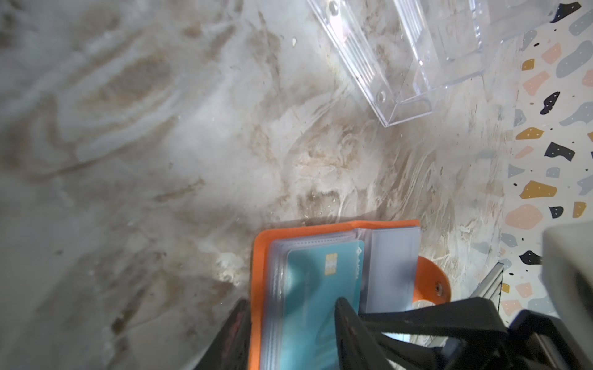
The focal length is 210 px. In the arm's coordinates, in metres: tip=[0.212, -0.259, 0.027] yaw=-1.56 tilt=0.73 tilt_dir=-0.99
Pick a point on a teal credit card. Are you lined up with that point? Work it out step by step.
Teal credit card: at (317, 288)
Spot straight below the gripper: (280, 306)
Offset right in the picture: about 0.022 m
Offset up in the picture: about 0.002 m
Picture right, in the arm's axes = (cos(yaw), sin(yaw)) = (cos(-1.56), sin(-1.56)) = (0.011, -1.000)
Picture up, in the arm's axes = (-sin(yaw), cos(yaw)) = (1.000, 0.011)
Move = offset right * picture right + offset up * picture up = 0.022 * (0.011, -1.000) + 0.002 * (1.000, 0.011) = (0.002, -0.022) m
Target = tip + move = (0.212, -0.259) + (0.002, -0.022) = (0.214, -0.281) m
Length of the move = sqrt(0.002^2 + (-0.022)^2) = 0.022 m
Lined up (within 0.02 m)? 0.022 >= 0.02, so no
